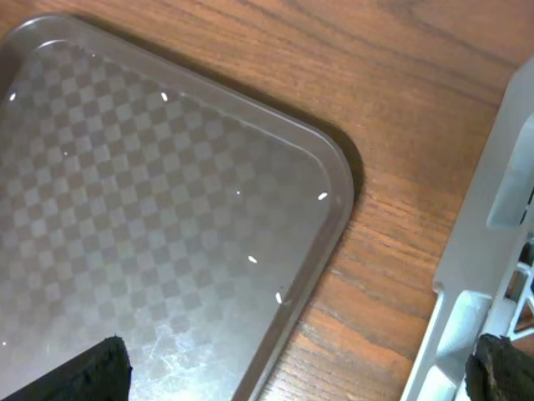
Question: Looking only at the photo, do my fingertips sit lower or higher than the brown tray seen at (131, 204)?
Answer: In the photo, the fingertips appear lower than the brown tray seen at (131, 204).

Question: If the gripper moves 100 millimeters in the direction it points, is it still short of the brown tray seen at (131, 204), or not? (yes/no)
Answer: yes

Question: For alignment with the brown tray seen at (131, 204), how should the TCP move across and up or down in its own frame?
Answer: It's 11.8 centimeters to the left and 3.8 centimeters down in the gripper's frame.

